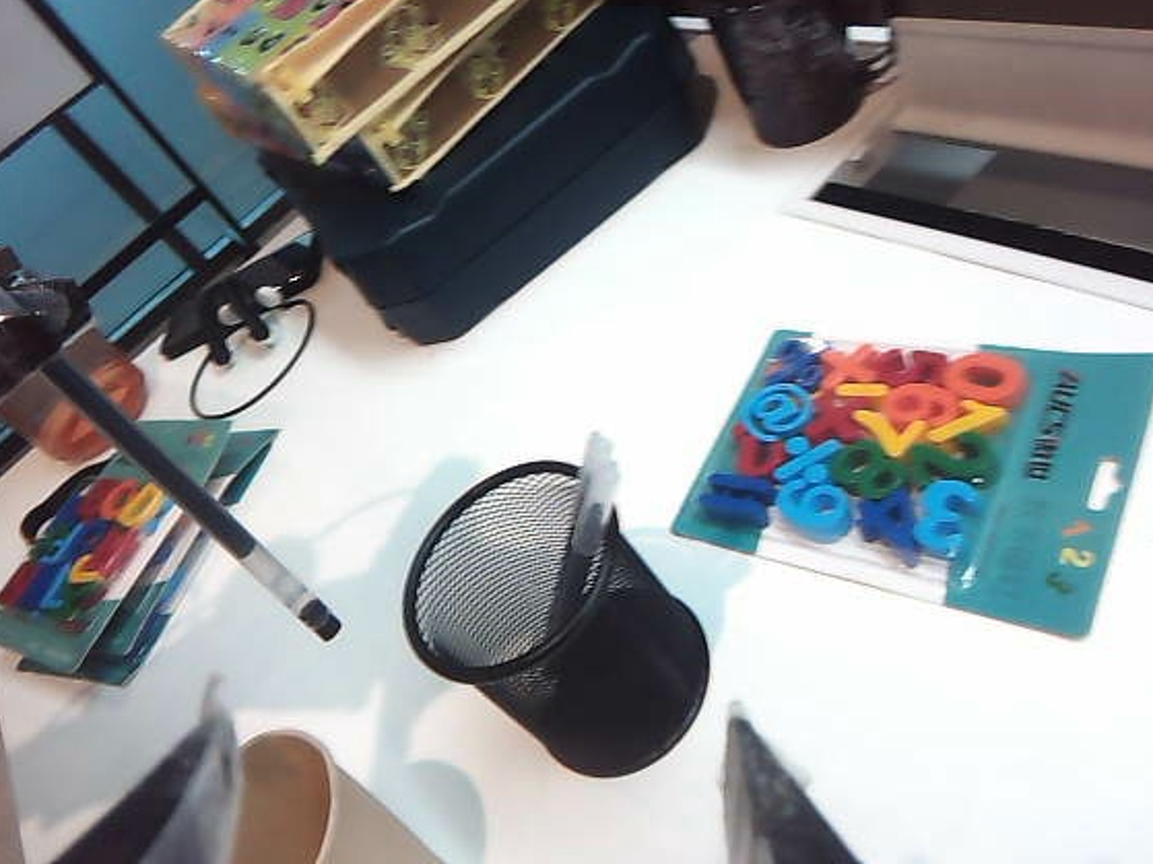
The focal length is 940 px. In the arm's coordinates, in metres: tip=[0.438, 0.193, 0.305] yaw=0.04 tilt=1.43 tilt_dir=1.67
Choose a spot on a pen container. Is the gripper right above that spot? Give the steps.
Pen container: pixel (584, 652)
Going straight down, the gripper lands: below the image
Gap right in the image ≈ -0.072 m
Gap up in the image ≈ 0.135 m
Image right, in the arm's axes = (cos(yaw), sin(yaw)) = (cos(0.04), sin(0.04)) = (0.999, 0.040)
Image up, in the arm's axes = (-sin(yaw), cos(yaw)) = (-0.040, 0.999)
Move = gap right × image right + gap up × image up = -0.072 × (0.999, 0.040) + 0.135 × (-0.040, 0.999) = (-0.077, 0.132) m
New position = tip + move = (0.438, 0.193) + (-0.077, 0.132) = (0.361, 0.325) m
Length of the move = √((-0.077)² + 0.132²) = 0.153 m
Lined up (within 0.02 m)? 0.153 ≥ 0.02, so no
